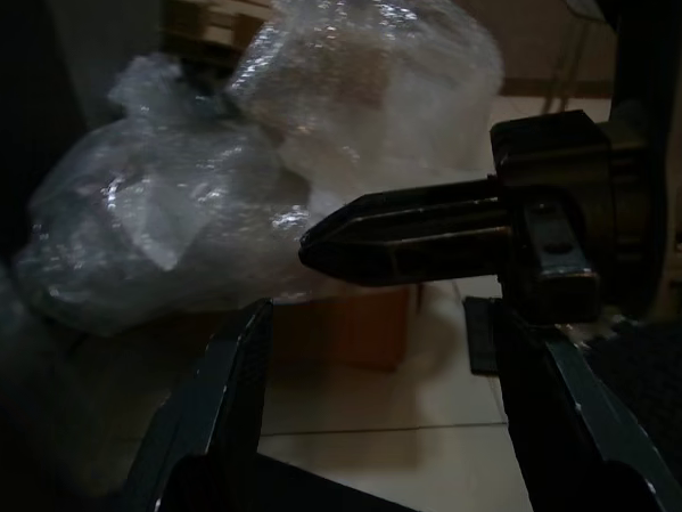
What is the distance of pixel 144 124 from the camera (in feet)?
2.08

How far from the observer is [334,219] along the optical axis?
0.515 feet

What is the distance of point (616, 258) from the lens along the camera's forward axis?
5.01 inches

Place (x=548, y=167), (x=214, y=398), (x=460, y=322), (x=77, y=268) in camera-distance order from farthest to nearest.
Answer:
1. (x=460, y=322)
2. (x=77, y=268)
3. (x=548, y=167)
4. (x=214, y=398)

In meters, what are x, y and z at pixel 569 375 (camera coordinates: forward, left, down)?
(0.074, -0.038, 0.020)

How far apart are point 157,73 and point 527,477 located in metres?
0.70

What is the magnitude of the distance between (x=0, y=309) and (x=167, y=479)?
0.61m

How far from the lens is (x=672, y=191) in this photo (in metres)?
0.12

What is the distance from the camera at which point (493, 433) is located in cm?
82.2

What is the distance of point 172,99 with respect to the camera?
0.64 metres

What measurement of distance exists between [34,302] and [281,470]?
1.517 feet

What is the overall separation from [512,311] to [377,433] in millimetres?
778

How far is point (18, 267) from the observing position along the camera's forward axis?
0.58m

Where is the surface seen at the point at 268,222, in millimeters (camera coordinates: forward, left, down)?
(602, 95, -43)

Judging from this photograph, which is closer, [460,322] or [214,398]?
[214,398]

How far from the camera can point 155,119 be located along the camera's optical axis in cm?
63.5

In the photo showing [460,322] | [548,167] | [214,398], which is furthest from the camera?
[460,322]

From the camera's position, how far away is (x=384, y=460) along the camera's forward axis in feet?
2.59

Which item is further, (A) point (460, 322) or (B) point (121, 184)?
(A) point (460, 322)

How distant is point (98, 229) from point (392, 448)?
59.2 centimetres

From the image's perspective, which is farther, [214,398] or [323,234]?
[323,234]

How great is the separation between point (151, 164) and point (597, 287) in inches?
24.43

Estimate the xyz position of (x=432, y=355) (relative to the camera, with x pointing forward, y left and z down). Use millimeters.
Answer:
(918, -185, 200)
